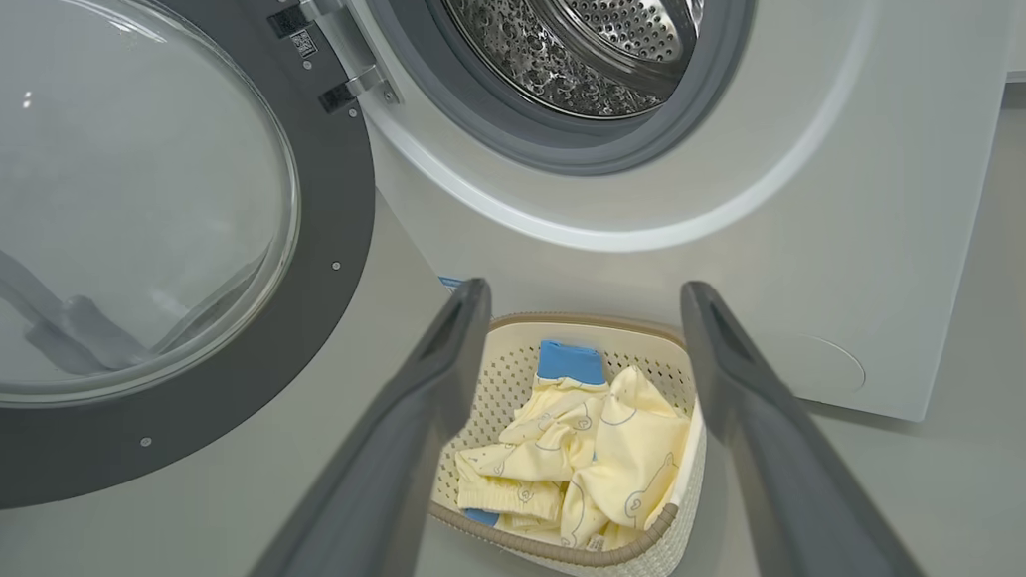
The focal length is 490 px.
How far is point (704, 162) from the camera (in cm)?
36.7
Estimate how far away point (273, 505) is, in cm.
59.8
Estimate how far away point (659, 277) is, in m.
0.449
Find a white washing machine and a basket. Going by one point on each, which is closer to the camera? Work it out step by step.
White washing machine: pixel (759, 161), depth ~ 34.1 cm
Basket: pixel (630, 342), depth ~ 48.9 cm
Comparison: 34.1 < 48.9
Closer to the camera: white washing machine
